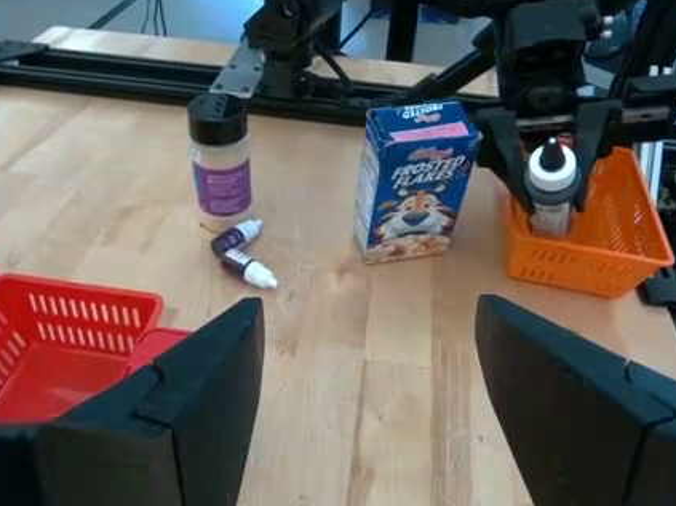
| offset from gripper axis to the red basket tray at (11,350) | left 0.211 metres / down 0.137 metres |
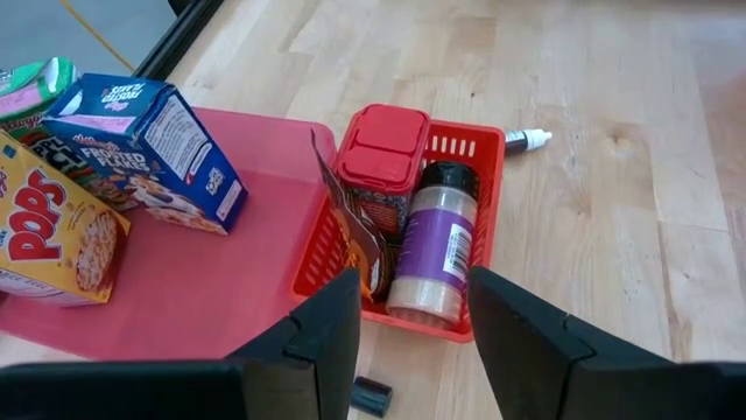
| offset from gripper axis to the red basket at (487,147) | right 0.071 metres / up 0.007 metres |
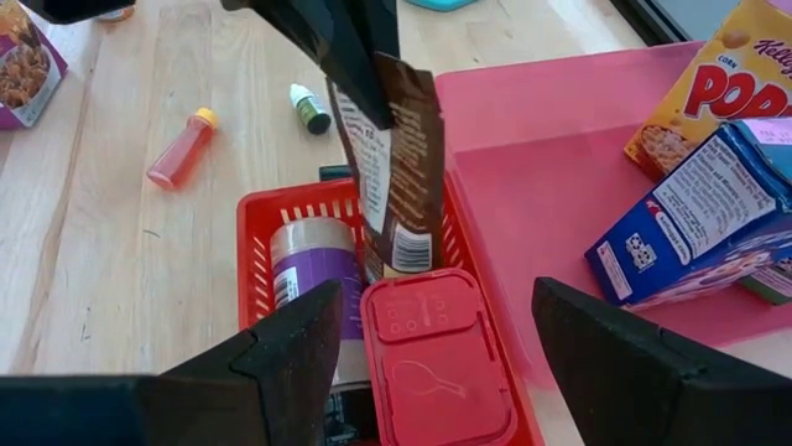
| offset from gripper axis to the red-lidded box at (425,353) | left 0.001 metres / down 0.038 metres |
